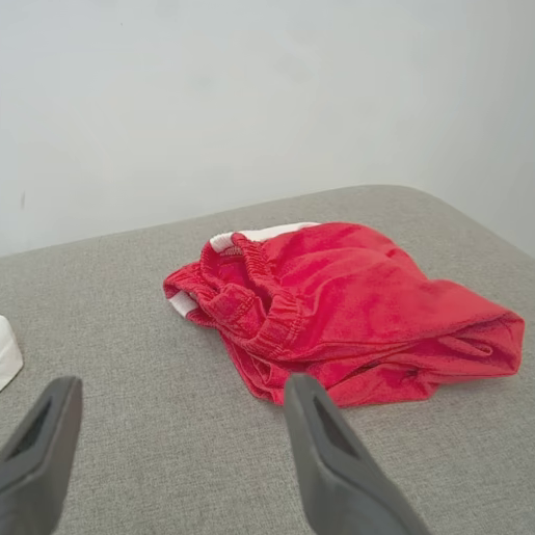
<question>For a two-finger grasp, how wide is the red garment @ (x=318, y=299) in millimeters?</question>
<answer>I'd estimate 179 millimeters.</answer>
